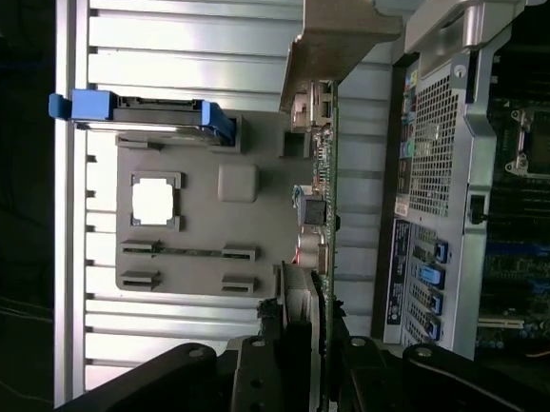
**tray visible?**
Yes

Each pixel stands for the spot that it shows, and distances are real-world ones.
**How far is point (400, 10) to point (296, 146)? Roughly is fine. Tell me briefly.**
Roughly 0.19 m.

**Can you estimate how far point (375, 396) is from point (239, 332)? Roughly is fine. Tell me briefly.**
Roughly 0.38 m in a straight line.

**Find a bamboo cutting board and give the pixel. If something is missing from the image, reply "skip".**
skip

